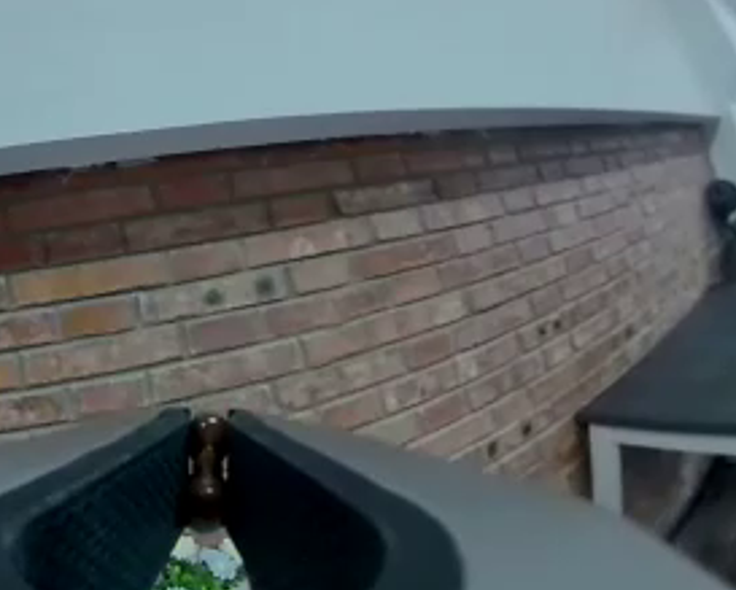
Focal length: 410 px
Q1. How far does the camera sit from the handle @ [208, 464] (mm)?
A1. In this image, the depth of the handle @ [208, 464] is roughly 104 mm.

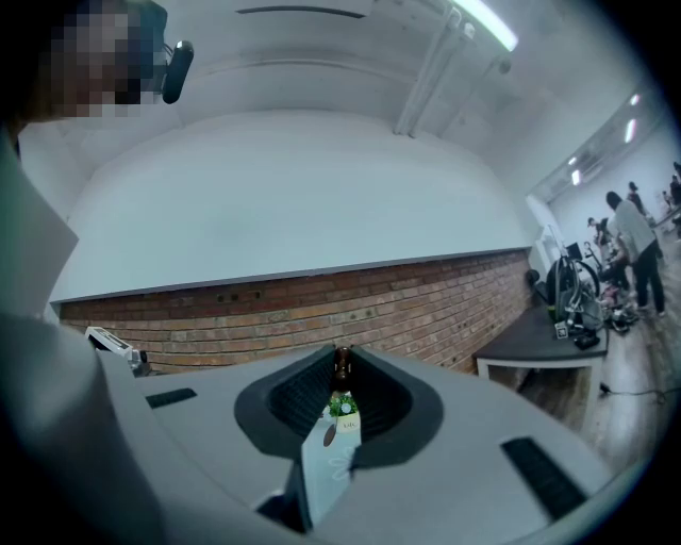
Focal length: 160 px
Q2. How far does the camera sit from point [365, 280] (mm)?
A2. In this image, the depth of point [365, 280] is roughly 850 mm.

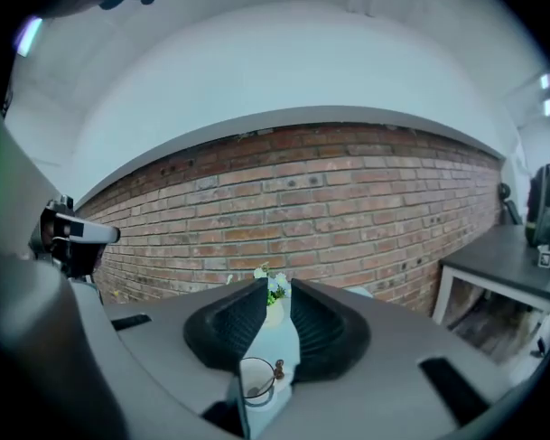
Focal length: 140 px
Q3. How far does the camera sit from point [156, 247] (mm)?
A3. In this image, the depth of point [156, 247] is roughly 584 mm.

